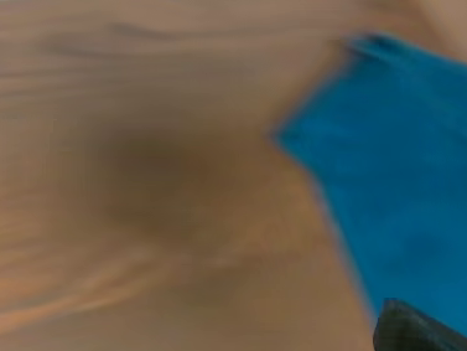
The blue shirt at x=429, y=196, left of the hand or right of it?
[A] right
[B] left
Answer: A
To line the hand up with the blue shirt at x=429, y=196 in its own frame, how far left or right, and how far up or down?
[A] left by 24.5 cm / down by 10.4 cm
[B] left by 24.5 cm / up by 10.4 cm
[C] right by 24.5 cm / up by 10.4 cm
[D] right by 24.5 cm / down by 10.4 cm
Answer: D
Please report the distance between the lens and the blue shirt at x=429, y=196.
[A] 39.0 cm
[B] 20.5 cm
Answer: A
